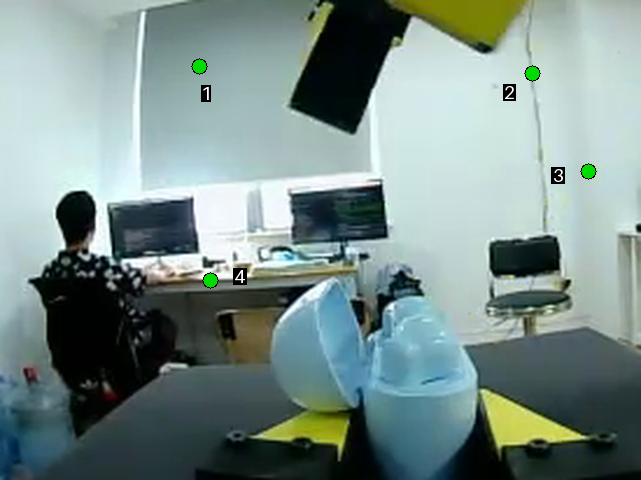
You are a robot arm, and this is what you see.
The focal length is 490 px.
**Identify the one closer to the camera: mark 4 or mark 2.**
Mark 4.

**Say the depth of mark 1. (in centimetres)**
300 centimeters.

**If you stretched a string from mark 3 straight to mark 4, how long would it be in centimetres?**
228 centimeters.

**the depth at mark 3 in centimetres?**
268 centimeters.

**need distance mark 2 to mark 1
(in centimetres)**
215 centimeters.

